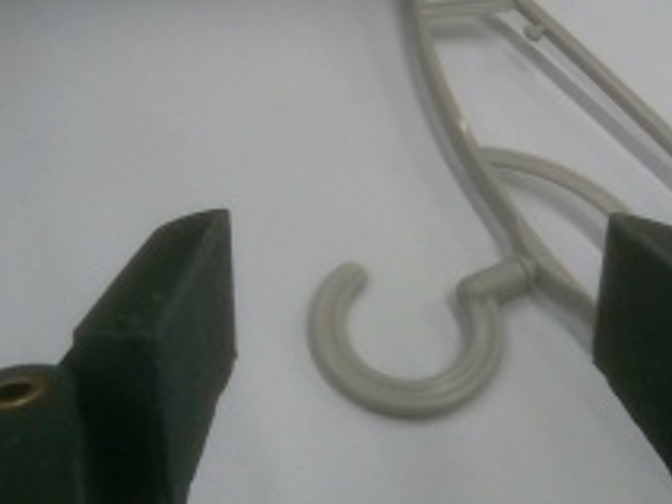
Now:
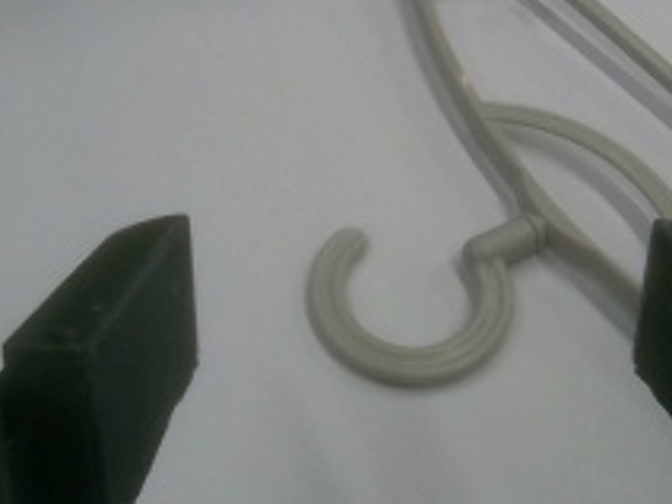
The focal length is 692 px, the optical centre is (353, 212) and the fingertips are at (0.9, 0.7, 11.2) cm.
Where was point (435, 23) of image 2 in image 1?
[437, 69]
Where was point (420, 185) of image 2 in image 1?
[418, 224]
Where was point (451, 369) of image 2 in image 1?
[444, 401]
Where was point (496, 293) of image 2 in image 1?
[487, 330]
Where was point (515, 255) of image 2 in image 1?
[506, 294]
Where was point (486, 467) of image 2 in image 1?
[475, 495]
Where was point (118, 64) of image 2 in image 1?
[134, 96]
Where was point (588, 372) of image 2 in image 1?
[571, 407]
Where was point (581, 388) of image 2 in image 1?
[565, 423]
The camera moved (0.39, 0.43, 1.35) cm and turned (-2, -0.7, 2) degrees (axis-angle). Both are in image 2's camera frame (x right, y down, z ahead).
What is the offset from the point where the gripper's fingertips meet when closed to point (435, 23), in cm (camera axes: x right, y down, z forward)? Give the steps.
Same point in image 1: (437, 69)
Lens distortion: small
Without the rotation = (437, 69) rotated by (2, 0.7, -2) degrees = (441, 40)
Parallax in y = 40 - 23 = 17 px
Pixels from centre = 40 - 212 = -172 px
Depth = (focal length × move down - pixels from centre × move ahead) / parallax = (692 × 0.43 - (-172) × 1.35) / 17 = (297.56 - (-232.2)) / 17 = 529.76 / 17 = 31.2 cm
Right of the camera = (x - centre x) × depth / focal length = (435 - 353) × 31.2 / 692 = 3.7 cm
Down from the camera = (y - centre y) × depth / focal length = (23 - 212) × 31.2 / 692 = -8.5 cm
From the fingertips = (right, down, depth) - fingertips = (3.7, -8.5, 31.2) - (0.9, 0.7, 11.2) = (2.8, -9.2, 20.0) cm
Would the fingertips close on that exact spot? no
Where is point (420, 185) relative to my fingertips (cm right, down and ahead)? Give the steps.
Same point in image 1: (418, 224)
Lens distortion: small
Without the rotation = (418, 224) rotated by (2, 0.7, -2) degrees = (427, 197)
Parallax in y = 197 - 185 = 12 px
Pixels from centre = 197 - 212 = -15 px
Depth = (focal length × move down - pixels from centre × move ahead) / parallax = (692 × 0.43 - (-15) × 1.35) / 12 = (297.56 - (-20.25)) / 12 = 317.81 / 12 = 26.5 cm
Right of the camera = (x - centre x) × depth / focal length = (420 - 353) × 26.5 / 692 = 2.6 cm
Down from the camera = (y - centre y) × depth / focal length = (185 - 212) × 26.5 / 692 = -1.0 cm
From the fingertips = (right, down, depth) - fingertips = (2.6, -1.0, 26.5) - (0.9, 0.7, 11.2) = (1.7, -1.7, 15.3) cm
Would the fingertips close on that exact spot? no
